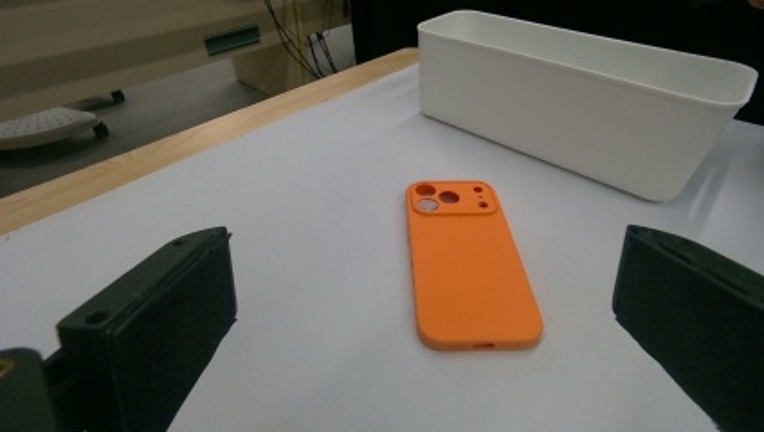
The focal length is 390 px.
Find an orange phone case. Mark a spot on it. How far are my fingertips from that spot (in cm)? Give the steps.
Where the fingertips would meet: pixel (415, 242), depth ≈ 11.4 cm
Orange phone case: pixel (478, 314), depth ≈ 23.4 cm
Forward = object depth − fingertip depth = 23.4 − 11.4 = 12.0 cm
Right of the fingertips ≈ 4.8 cm
Down from the fingertips ≈ 5.1 cm
Distance = √(forward² + right² + down²) = √(12.0² + 4.8² + 5.1²) = 13.9 cm
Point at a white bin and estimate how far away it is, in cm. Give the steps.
Pixel: (611, 107)
Opposite edges: (421, 77), (718, 136)
Span in the image = √((718 − 421)² + (136 − 77)²) = 303 px
Physical span ≈ 25.5 cm
Depth = focal length × physical span / span in the image = 390 × 25.5 / 303 = 32.8 cm
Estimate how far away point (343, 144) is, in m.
0.40
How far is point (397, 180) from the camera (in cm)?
35.3
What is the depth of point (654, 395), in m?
0.21
